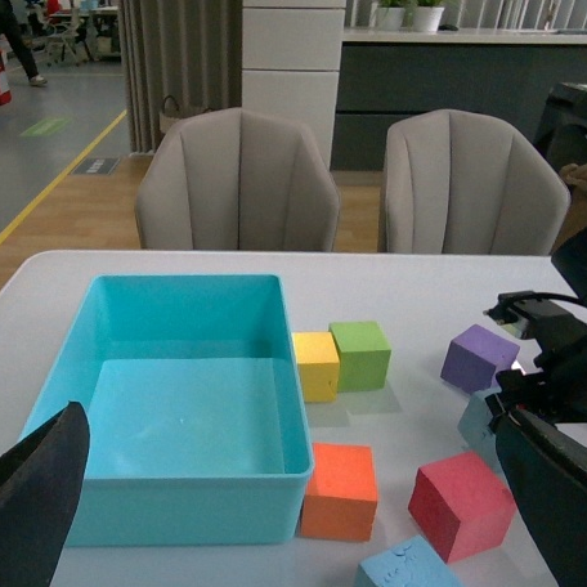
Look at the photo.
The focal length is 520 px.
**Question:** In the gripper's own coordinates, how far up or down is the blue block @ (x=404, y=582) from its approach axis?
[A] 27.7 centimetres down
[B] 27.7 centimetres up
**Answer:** A

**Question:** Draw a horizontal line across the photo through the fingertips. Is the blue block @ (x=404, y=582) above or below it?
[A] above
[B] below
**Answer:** B

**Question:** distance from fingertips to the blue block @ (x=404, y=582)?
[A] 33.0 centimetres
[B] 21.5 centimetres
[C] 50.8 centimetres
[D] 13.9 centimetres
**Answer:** A

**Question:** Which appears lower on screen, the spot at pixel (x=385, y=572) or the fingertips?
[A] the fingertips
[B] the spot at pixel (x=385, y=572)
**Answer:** B

